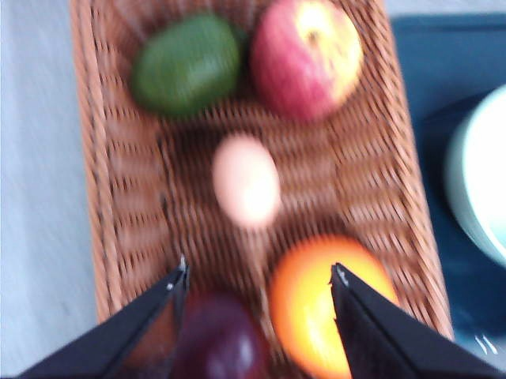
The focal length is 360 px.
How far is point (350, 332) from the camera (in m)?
0.105
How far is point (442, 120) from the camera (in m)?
0.311
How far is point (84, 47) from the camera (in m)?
0.208
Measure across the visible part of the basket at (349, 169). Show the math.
Real span ≈ 19.9 cm
Edge pixels: (87, 194), (417, 164)
Span in pixels = √((417 − 87)² + (194 − 164)²) = 331 px
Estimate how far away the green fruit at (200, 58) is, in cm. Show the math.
Real span ≈ 7.7 cm
Edge pixels: (133, 96), (238, 38)
Span in pixels = √((238 − 133)² + (96 − 38)²) = 120 px
Depth = focal length × real span / span in pixels = 360 × 7.7 / 120 = 23.1 cm
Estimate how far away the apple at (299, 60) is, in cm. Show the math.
Real span ≈ 6.9 cm
Edge pixels: (251, 60), (361, 60)
Span in pixels = 361 − 251 = 110 px
Depth = focal length × real span / span in pixels = 360 × 6.9 / 110 = 22.6 cm
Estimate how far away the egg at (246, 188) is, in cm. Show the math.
Real span ≈ 6.2 cm
Edge pixels: (242, 135), (249, 228)
Span in pixels = √((249 − 242)² + (228 − 135)²) = 93 px
Depth = focal length × real span / span in pixels = 360 × 6.2 / 93 = 24.0 cm
